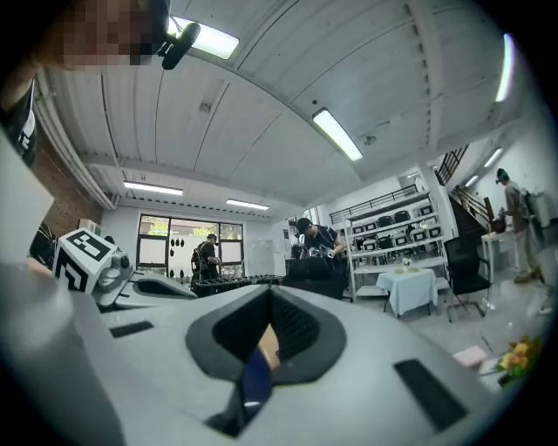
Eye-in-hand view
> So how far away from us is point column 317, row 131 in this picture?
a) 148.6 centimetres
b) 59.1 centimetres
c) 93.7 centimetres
a
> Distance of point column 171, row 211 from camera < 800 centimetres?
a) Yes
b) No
a
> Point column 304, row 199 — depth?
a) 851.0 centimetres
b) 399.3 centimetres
b
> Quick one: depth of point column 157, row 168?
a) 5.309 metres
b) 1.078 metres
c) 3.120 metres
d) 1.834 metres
d
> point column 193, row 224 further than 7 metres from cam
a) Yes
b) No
b
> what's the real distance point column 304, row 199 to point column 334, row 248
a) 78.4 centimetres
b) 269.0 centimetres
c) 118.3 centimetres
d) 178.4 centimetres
b
